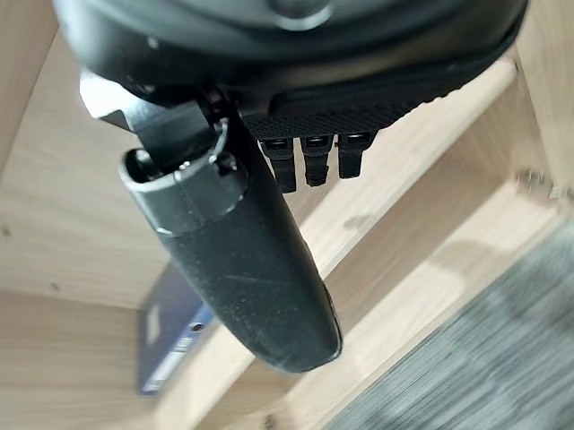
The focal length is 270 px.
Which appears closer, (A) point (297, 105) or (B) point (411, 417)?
(A) point (297, 105)

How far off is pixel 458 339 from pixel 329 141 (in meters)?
0.580

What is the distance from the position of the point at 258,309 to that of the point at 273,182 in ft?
0.107

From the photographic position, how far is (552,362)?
446 millimetres

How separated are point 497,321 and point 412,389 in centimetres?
21.7

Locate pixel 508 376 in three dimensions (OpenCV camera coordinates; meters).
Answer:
(0.394, 0.270, 0.481)

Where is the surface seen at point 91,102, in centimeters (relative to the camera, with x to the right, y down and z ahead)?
(-3.7, -2.3, 5.2)

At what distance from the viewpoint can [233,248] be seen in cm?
5.9

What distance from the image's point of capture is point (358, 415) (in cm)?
59.6

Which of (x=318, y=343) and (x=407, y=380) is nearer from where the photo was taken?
(x=318, y=343)

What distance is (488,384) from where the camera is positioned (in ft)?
1.629

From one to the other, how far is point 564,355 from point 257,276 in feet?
2.067

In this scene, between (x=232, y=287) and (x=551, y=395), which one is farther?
(x=551, y=395)

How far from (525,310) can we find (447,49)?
0.632 metres

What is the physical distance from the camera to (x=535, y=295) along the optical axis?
489 mm

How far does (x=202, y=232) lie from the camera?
0.184ft

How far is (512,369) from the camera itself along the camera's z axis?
48.0 cm

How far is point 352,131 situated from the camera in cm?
7.0

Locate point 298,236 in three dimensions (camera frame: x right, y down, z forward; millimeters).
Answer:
(3, 3, 72)

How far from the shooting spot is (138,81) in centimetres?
4.7

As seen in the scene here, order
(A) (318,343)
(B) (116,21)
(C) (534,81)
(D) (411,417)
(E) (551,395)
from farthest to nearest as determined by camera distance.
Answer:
(D) (411,417), (E) (551,395), (C) (534,81), (A) (318,343), (B) (116,21)

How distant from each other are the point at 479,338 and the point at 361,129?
625 mm

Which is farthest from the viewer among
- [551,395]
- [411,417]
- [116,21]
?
[411,417]
